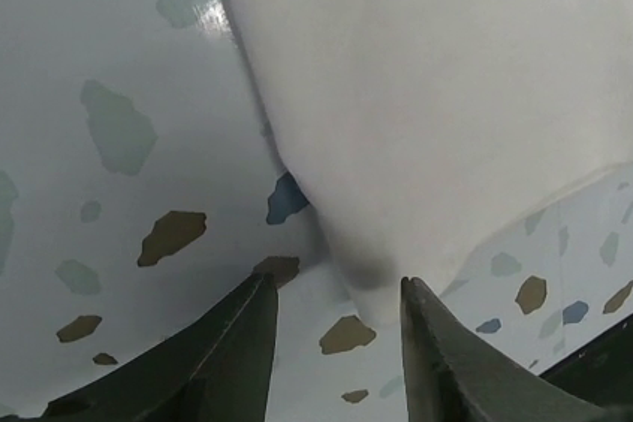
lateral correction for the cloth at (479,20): Right.
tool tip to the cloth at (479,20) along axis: 0.055 meters.
